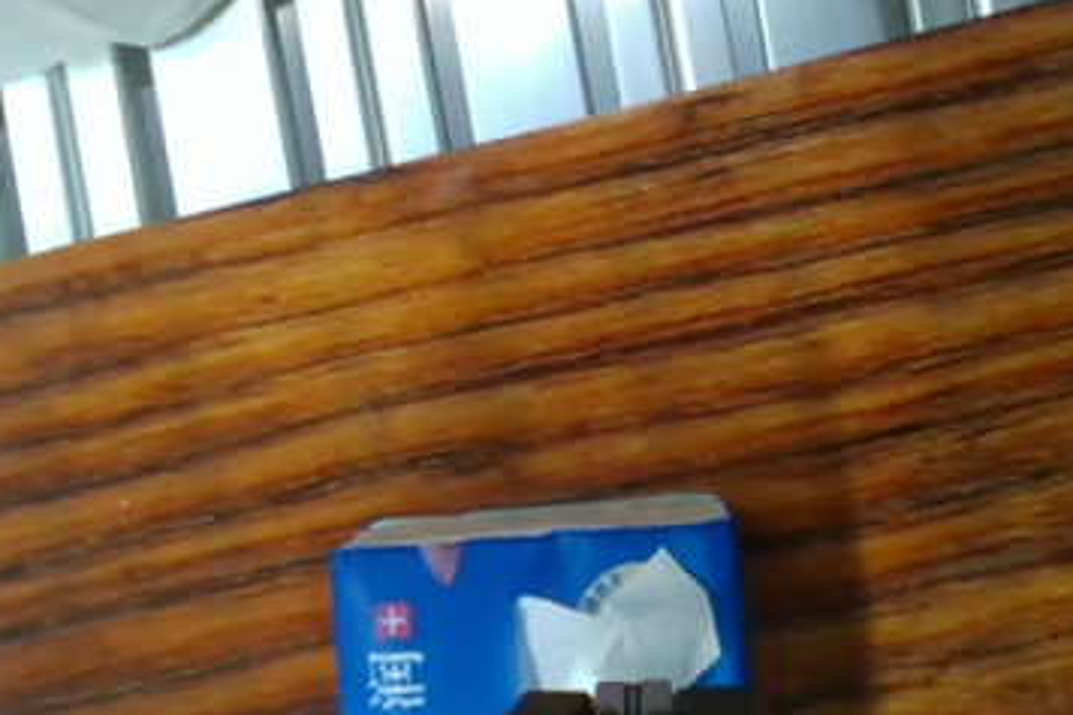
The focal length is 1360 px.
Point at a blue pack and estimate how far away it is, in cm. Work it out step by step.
Location: (550, 598)
Opposite edges: (340, 648), (742, 612)
Size in pixels = sqrt((742 - 340)^2 + (648 - 612)^2) = 404 px
Actual size: about 9.1 cm
Depth = focal length * actual size / size in pixels = 1360 * 9.1 / 404 = 30.6 cm
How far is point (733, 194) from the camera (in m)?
0.354
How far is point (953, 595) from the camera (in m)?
0.350
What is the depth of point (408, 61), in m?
0.357
